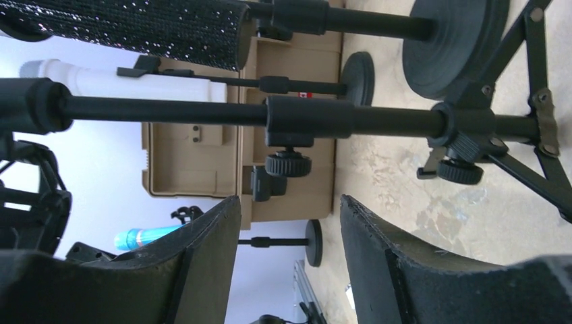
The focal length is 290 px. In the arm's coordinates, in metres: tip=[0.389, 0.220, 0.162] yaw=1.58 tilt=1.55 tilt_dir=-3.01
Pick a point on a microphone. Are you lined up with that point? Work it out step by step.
Microphone: at (197, 32)
Spot straight below the gripper: (540, 233)
Offset right in the image ~ 0.042 m (measured parallel to the ground, though from here the point appears left of the landing spot)
Offset up in the image ~ 0.089 m
Image right, in the arm's axes = (cos(yaw), sin(yaw)) = (cos(1.58), sin(1.58)) = (-0.009, 1.000)
Image up, in the arm's axes = (-sin(yaw), cos(yaw)) = (-1.000, -0.009)
Move = offset right * image right + offset up * image up = 0.042 * (-0.009, 1.000) + 0.089 * (-1.000, -0.009) = (-0.089, 0.041) m
Target = tip + move = (0.389, 0.220) + (-0.089, 0.041) = (0.300, 0.261) m
Length of the move = sqrt((-0.089)**2 + 0.041**2) = 0.098 m
Lined up (within 0.02 m)? 0.098 >= 0.02, so no
